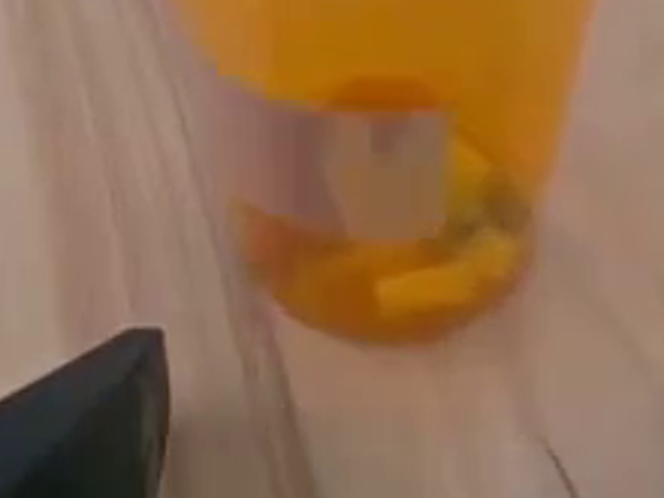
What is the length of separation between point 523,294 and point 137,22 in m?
0.077

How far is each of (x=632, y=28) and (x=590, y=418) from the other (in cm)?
6.5

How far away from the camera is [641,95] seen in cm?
13.9

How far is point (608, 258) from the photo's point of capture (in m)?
0.124

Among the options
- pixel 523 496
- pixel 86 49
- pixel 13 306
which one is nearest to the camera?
pixel 523 496

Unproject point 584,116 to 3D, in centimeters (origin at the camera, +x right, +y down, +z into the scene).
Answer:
(3.6, -1.9, 13.7)

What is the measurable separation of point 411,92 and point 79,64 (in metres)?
0.085

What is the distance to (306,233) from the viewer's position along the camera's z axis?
0.104m

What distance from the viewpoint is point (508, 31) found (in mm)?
80

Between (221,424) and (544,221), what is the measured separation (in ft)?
0.160

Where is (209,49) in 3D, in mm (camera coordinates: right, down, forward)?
(-11, -18, 87)

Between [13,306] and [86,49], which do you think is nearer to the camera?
[13,306]

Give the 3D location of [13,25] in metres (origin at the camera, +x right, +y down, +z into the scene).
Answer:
(-0.051, -0.036, 0.159)

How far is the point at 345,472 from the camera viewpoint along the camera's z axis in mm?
111

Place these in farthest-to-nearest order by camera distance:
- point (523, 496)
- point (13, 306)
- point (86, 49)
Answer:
point (86, 49), point (13, 306), point (523, 496)

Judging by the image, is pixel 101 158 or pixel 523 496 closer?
pixel 523 496

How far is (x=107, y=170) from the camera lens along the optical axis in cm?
14.0

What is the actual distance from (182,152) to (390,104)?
0.063 meters

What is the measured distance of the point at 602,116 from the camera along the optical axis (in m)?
0.137

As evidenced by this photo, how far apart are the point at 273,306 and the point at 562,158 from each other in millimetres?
45

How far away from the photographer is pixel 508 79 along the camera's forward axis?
8.6cm

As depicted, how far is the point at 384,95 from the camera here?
8.3 centimetres
